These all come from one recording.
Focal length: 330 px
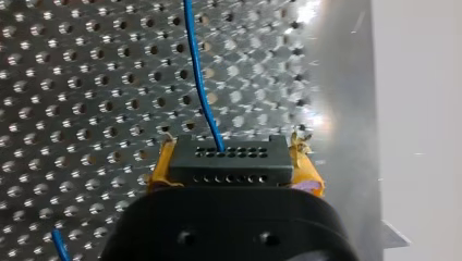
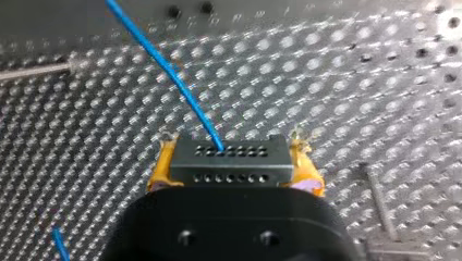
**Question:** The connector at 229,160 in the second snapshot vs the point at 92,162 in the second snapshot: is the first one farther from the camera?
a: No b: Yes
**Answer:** a

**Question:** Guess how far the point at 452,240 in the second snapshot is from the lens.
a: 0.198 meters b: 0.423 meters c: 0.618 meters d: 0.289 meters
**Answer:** d

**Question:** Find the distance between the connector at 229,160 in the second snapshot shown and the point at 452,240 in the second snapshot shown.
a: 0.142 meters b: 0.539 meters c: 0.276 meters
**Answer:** c

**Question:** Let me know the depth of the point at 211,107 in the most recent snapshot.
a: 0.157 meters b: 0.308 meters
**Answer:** b

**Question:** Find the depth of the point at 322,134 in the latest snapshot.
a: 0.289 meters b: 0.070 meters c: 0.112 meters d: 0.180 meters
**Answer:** a

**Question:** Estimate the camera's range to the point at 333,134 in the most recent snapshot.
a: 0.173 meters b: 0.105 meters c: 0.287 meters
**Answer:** c

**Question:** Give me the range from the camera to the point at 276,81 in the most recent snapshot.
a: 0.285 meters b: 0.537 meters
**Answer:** a

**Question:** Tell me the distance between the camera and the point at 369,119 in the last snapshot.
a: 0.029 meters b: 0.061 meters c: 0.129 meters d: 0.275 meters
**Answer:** d

